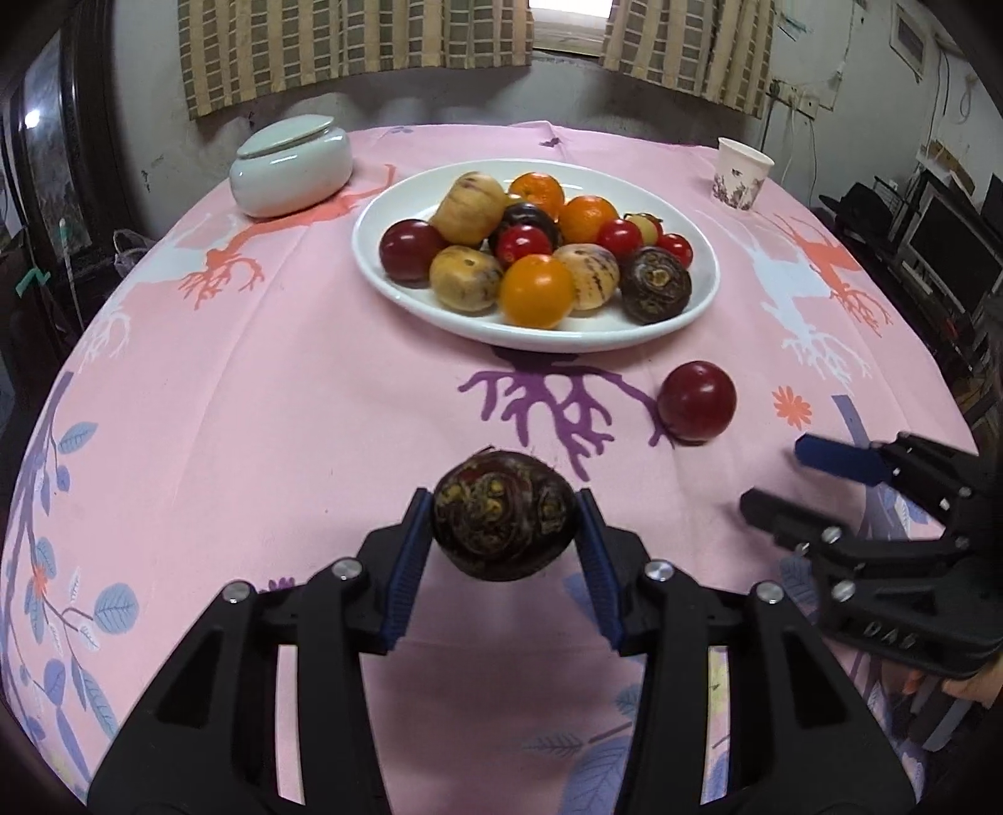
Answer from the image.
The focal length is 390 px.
| the dark brown mottled round fruit @ (x=503, y=513) grasp width (centimetres) | 4.1 |
| depth reading for the white plate @ (x=426, y=188) (centimetres) | 29.0 |
| the pale ceramic jar @ (x=298, y=160) z distance from camera (centimetres) | 27.5 |
| spatial distance the dark brown mottled round fruit @ (x=503, y=513) to the white plate @ (x=426, y=188) (centimetres) | 28.9 |
